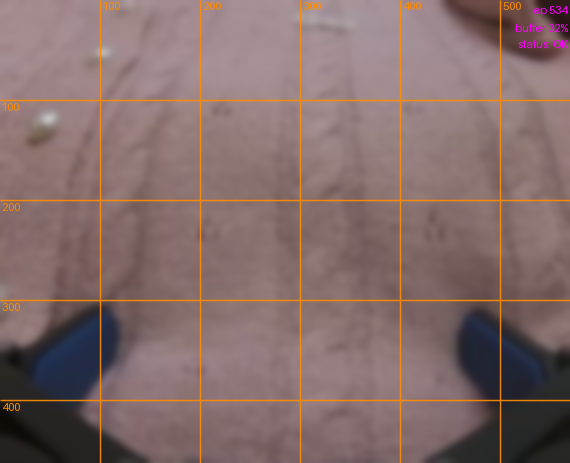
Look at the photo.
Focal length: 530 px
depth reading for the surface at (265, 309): 13 centimeters
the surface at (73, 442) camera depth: 6 centimeters
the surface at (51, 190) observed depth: 16 centimeters
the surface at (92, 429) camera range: 7 centimeters
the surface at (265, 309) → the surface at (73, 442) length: 7 centimeters
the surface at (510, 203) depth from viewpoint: 15 centimeters
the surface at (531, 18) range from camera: 23 centimeters
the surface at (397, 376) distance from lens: 12 centimeters
